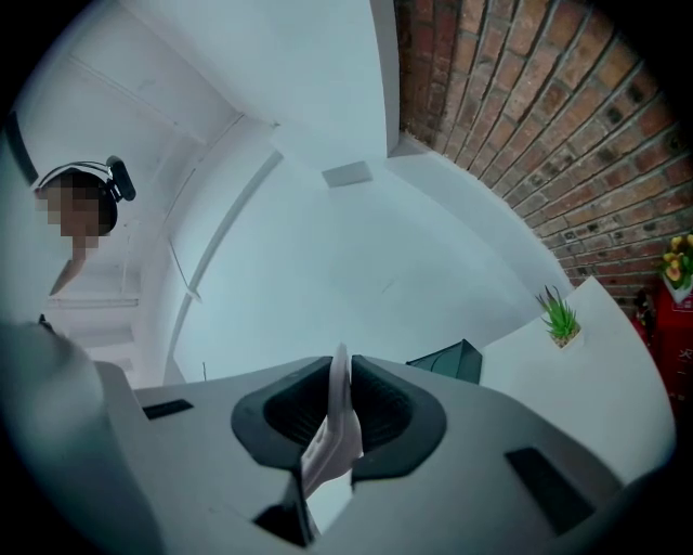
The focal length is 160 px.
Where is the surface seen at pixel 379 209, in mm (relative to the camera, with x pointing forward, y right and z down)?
(801, 175, -340)

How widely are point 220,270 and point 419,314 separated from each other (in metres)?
1.354

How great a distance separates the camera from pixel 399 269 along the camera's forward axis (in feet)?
2.495

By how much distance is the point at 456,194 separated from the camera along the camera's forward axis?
56.4 cm

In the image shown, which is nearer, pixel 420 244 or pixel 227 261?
pixel 420 244

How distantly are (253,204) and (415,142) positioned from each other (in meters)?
1.058

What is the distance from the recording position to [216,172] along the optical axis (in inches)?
43.29

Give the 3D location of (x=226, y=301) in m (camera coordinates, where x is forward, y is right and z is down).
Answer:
(1.031, -0.857, 0.188)

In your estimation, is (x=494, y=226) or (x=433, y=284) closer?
(x=494, y=226)

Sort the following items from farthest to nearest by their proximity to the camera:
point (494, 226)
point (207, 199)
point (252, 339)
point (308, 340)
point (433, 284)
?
point (207, 199)
point (252, 339)
point (308, 340)
point (433, 284)
point (494, 226)

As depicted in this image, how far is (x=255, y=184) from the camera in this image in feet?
3.326

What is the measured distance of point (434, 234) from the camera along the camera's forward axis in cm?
71.9

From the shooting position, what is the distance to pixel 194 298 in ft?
3.734

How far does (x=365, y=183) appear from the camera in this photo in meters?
0.828

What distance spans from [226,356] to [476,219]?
172.0 cm

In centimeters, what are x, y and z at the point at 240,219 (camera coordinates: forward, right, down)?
(104.0, -75.6, -40.8)

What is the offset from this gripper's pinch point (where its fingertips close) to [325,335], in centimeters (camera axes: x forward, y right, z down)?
(72.4, -9.8, 26.1)

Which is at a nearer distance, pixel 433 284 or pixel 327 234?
pixel 433 284

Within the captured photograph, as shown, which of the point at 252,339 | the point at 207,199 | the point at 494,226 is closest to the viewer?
the point at 494,226

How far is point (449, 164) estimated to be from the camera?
0.564 metres

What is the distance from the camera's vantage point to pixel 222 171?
3.523ft

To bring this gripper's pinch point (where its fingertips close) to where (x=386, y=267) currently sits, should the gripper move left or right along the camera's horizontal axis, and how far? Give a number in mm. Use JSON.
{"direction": "right", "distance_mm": 202}

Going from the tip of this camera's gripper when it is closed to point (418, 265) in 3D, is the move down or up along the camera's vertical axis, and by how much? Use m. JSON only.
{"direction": "up", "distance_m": 0.104}

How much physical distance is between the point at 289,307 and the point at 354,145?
3.009 feet

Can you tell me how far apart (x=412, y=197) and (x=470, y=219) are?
10.69 inches

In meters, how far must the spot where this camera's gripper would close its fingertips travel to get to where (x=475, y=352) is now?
0.452

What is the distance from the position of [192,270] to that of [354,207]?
1.387m
